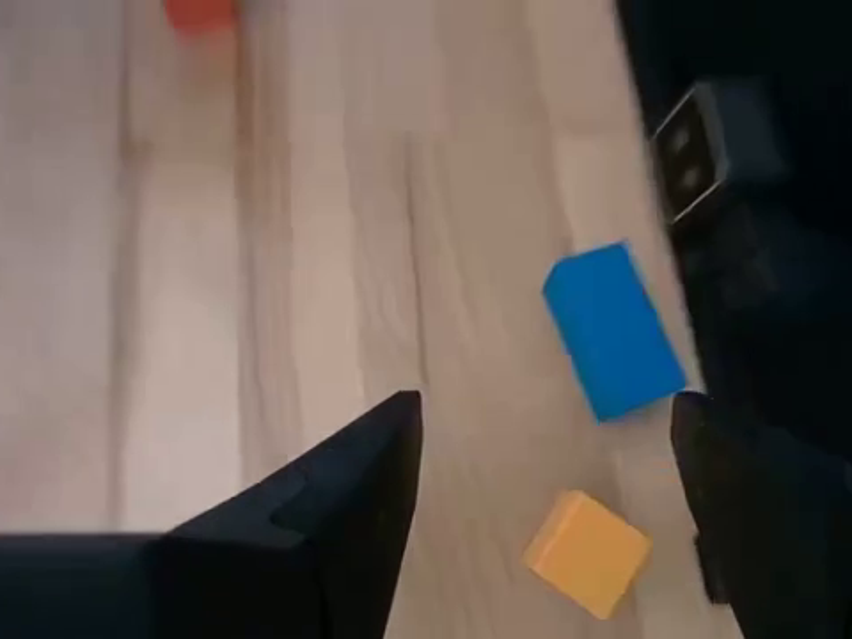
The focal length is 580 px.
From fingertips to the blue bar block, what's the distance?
10.7 centimeters
